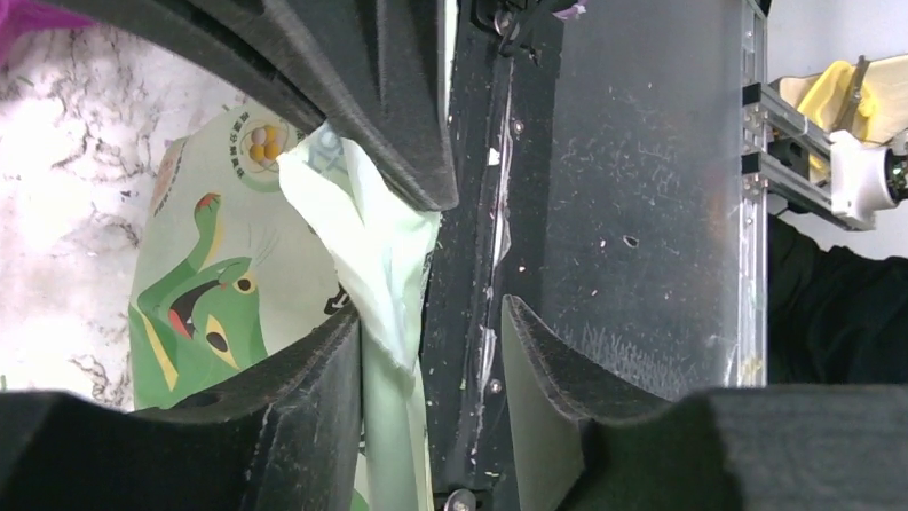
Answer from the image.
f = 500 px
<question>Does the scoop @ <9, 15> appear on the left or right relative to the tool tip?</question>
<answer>Left.</answer>
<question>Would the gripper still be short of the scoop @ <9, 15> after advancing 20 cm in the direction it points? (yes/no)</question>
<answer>No.</answer>
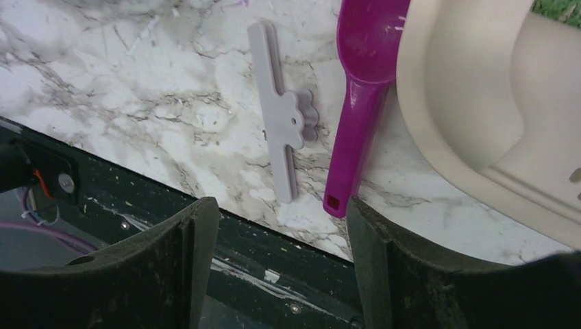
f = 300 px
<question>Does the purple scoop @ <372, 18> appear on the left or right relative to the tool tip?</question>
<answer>Right.</answer>
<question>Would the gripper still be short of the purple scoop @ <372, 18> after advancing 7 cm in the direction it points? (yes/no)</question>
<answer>Yes.</answer>
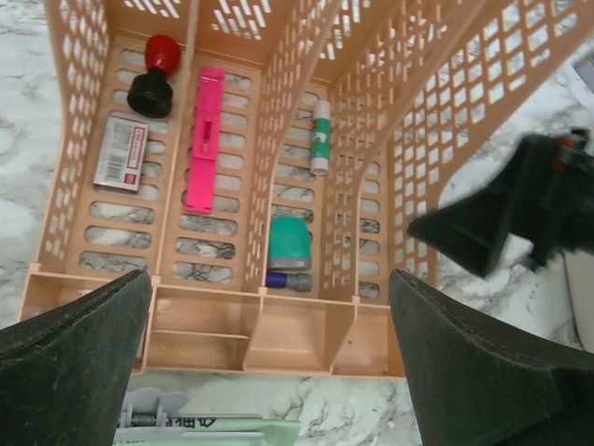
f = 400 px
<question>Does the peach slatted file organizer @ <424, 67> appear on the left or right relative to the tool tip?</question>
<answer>Right.</answer>
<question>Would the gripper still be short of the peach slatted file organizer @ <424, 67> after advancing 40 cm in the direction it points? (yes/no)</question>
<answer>No.</answer>
